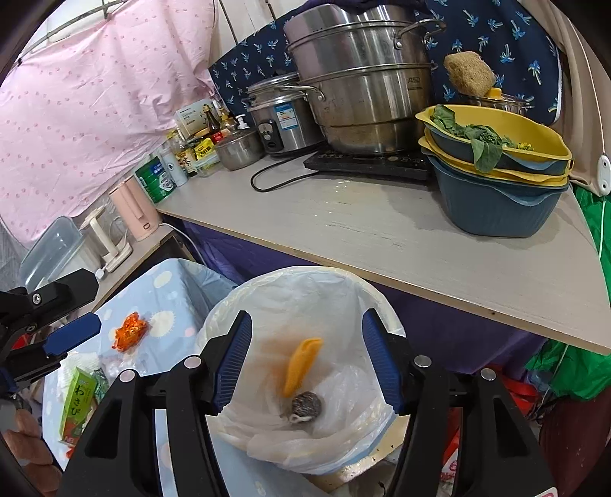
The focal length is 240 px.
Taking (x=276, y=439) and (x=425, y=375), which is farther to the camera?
(x=276, y=439)

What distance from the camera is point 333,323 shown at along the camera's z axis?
0.372 meters

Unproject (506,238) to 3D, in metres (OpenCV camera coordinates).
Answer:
(0.273, -0.025, 0.239)

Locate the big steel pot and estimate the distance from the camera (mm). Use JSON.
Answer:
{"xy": [366, 77], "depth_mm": 292}

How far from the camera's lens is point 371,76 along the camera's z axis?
29.0 centimetres

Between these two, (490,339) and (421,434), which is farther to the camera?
(490,339)

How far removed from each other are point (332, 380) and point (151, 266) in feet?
2.301

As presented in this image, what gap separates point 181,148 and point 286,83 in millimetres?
630

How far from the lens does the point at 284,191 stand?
0.508m

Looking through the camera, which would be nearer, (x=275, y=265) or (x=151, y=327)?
(x=151, y=327)

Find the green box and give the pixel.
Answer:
(76, 405)

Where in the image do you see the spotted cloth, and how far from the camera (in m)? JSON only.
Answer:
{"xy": [179, 294], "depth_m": 0.410}

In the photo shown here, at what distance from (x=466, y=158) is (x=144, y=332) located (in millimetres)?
548

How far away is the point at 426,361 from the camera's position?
0.239 feet

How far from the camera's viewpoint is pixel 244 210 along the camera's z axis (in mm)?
501

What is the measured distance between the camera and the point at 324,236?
1.149 feet

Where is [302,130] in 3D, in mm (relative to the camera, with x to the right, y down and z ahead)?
(-13, -362, 614)

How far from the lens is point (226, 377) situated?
0.078 m

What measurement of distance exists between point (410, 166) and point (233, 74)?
39.85 inches

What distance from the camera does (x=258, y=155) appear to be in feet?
2.500
